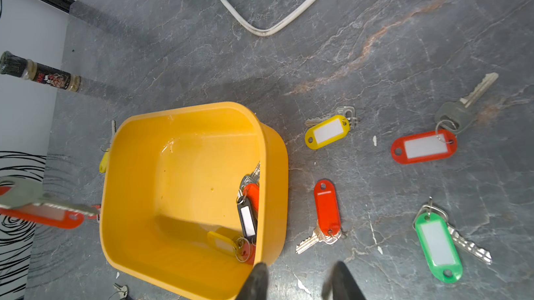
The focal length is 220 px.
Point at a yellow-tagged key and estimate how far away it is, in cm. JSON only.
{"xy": [329, 131], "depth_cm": 22.2}
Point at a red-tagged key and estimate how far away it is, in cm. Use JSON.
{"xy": [422, 147], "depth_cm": 18.5}
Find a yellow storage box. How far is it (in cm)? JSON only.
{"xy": [182, 154], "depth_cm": 31.4}
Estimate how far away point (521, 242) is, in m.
0.153
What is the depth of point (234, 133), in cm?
27.3
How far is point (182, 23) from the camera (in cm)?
35.6
